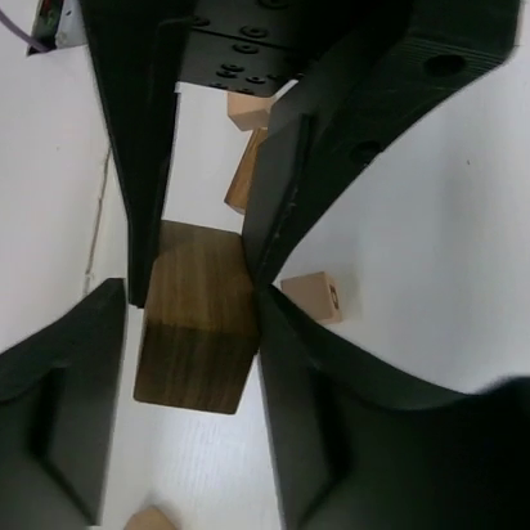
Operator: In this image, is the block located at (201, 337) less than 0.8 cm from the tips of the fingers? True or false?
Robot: false
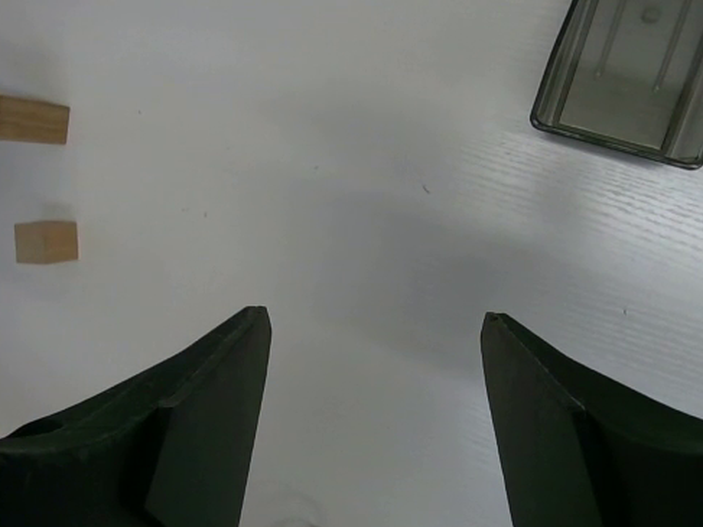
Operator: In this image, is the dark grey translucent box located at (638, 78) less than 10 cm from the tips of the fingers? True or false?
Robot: false
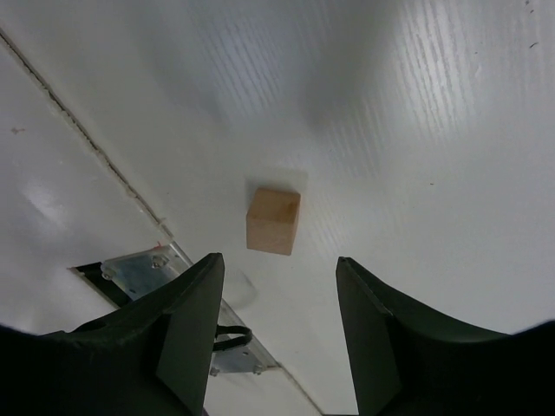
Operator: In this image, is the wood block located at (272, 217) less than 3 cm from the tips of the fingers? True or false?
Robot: false
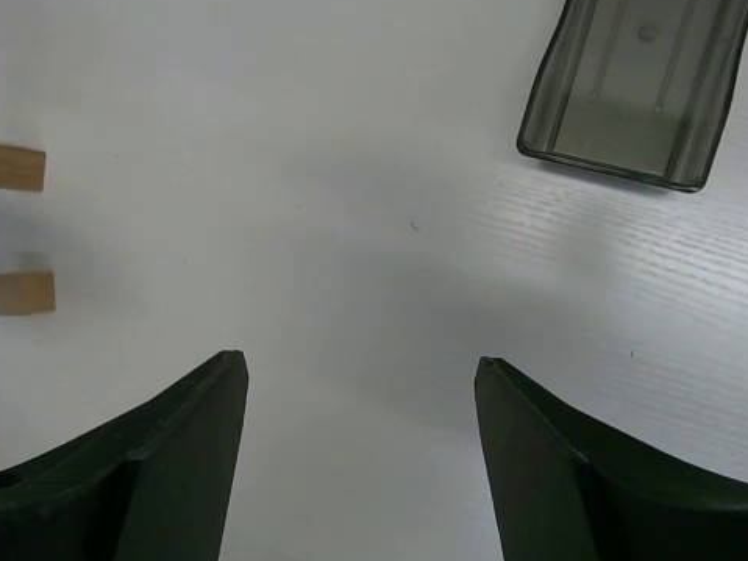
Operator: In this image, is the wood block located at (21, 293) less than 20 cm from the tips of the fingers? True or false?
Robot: false
